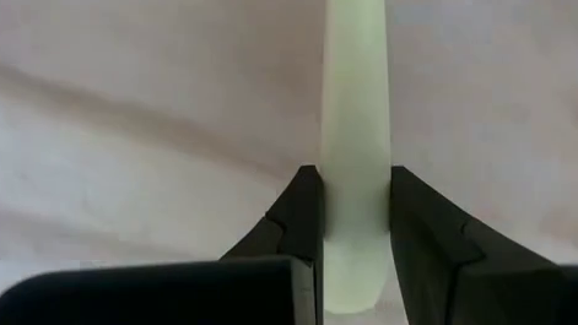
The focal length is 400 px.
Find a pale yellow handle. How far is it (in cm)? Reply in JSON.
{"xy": [355, 167], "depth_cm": 9.2}
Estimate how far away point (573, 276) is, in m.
0.04
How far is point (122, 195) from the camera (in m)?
0.13
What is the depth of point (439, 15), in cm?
12.0
